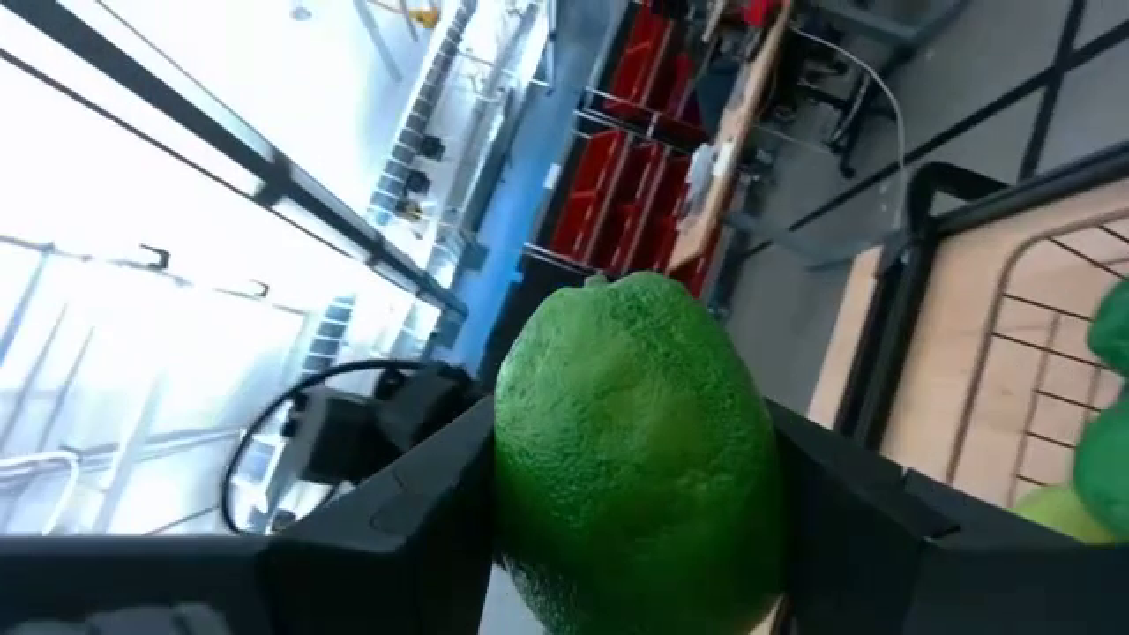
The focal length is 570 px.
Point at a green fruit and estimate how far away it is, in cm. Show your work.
Pixel: (641, 505)
Edge pixels: (496, 454), (775, 454)
Size in the image = 775 − 496 = 279 px
True size ≈ 4.2 cm
Depth = focal length × true size ÷ size in the image = 570 × 4.2 ÷ 279 = 8.6 cm
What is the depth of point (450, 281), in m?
4.889
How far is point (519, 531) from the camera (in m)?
0.086
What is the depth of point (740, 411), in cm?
8.3
